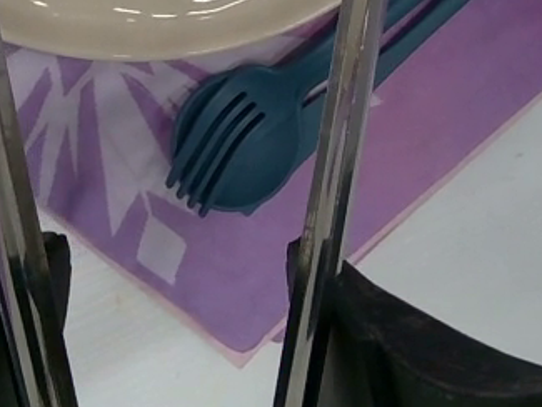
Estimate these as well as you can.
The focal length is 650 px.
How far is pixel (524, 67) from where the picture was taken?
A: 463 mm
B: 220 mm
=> B: 220 mm
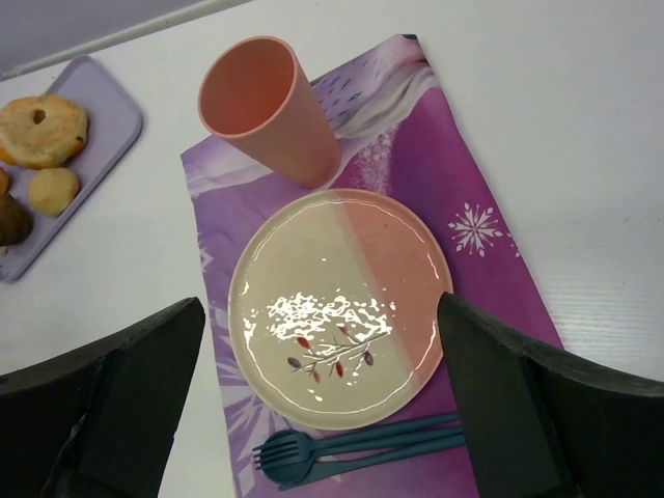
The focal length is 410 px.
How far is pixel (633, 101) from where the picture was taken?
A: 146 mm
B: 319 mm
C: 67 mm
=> B: 319 mm
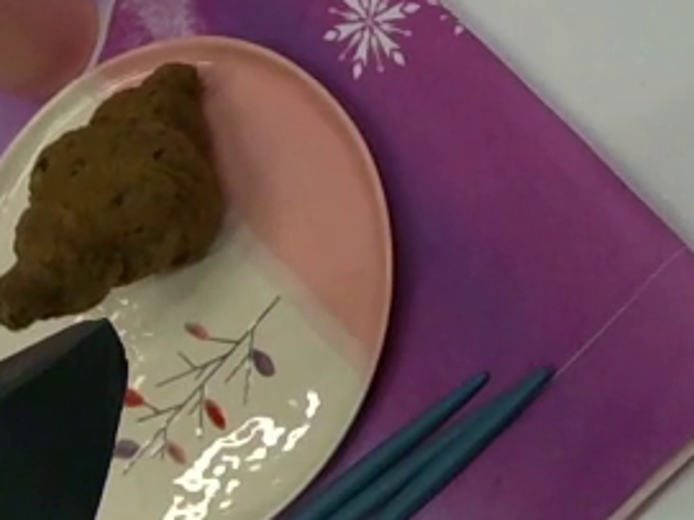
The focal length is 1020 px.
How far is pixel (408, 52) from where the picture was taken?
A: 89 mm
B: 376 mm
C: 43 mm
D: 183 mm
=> B: 376 mm
